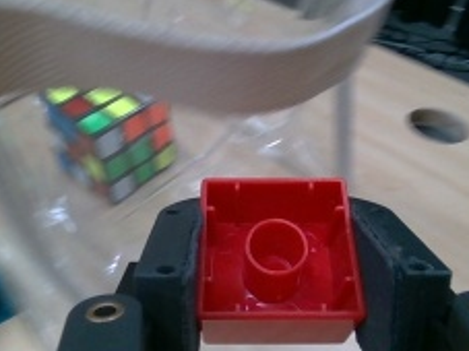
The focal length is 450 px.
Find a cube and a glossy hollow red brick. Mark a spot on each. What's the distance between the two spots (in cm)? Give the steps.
Cube: at (108, 124), depth ≈ 25.0 cm
Glossy hollow red brick: at (259, 314), depth ≈ 8.7 cm
Offset across the image ≈ 9.9 cm
Depth offset = 25.0 - 8.7 = 16.3 cm
Distance = √(offset across the image² + depth offset²) = √(9.9² + 16.3²) = 19.1 cm
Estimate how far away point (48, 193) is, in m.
0.290
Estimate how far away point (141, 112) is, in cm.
26.1
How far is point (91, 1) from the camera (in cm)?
50.3
